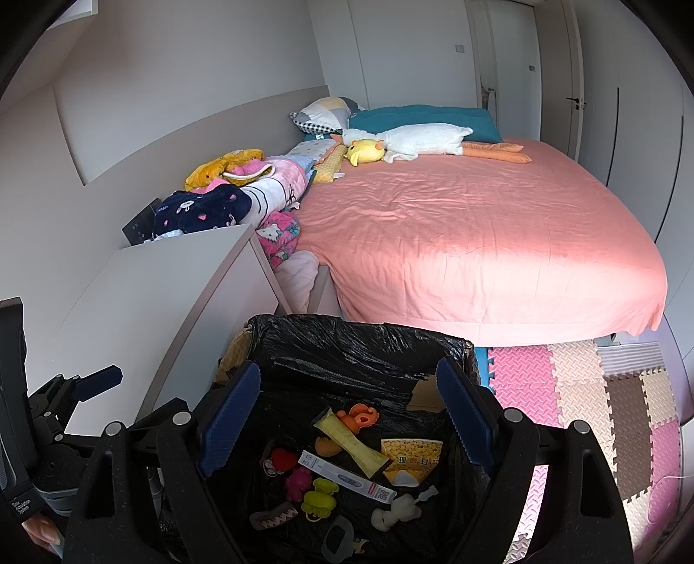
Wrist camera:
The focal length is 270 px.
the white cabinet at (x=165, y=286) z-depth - 32.9 centimetres
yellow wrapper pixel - (x=351, y=443)
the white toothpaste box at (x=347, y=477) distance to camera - 34.7 centimetres
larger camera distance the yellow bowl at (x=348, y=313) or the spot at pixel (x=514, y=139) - Not in the image
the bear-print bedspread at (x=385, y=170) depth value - Not visible
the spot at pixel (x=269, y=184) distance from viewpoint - 81.2 centimetres
